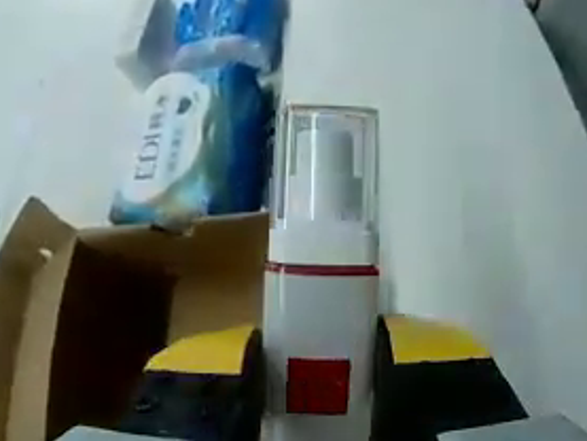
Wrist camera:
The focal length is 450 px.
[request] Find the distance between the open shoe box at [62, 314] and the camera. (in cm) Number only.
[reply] 24.2
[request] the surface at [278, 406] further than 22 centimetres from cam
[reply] no
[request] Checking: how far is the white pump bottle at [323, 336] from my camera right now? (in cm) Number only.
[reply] 10.6
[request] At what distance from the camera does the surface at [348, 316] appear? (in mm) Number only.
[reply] 106
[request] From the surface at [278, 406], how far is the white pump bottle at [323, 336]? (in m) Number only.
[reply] 0.022
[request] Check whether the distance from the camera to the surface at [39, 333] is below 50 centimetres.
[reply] yes
